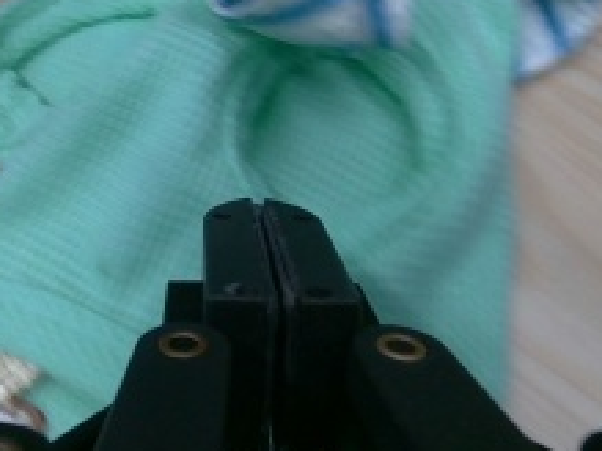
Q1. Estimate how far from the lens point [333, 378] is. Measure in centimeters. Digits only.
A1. 7.4

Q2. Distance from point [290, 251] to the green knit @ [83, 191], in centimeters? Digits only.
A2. 4.8

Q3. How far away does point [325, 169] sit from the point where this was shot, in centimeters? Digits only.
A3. 13.1

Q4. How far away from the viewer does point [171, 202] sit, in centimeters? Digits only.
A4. 10.5

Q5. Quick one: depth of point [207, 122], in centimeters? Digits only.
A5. 11.6

